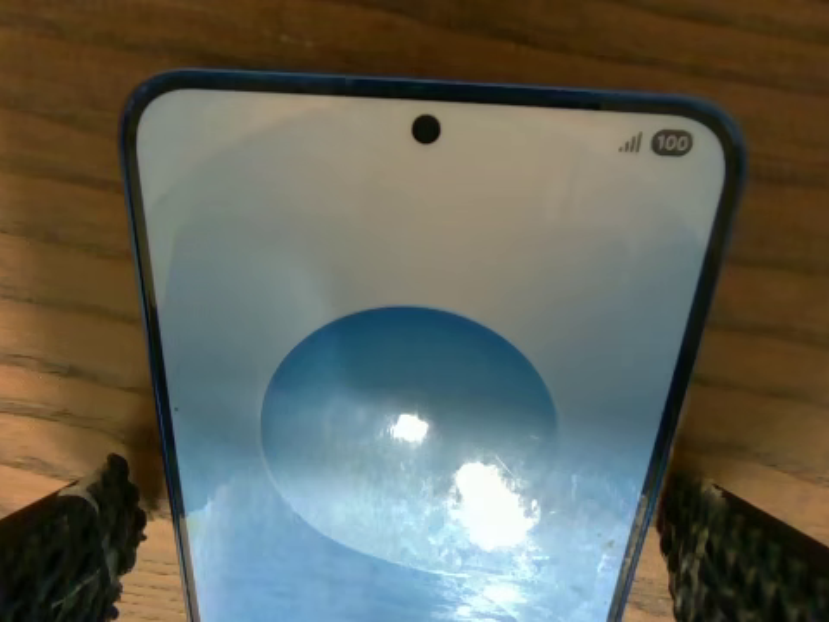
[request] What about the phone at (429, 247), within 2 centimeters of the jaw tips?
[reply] no
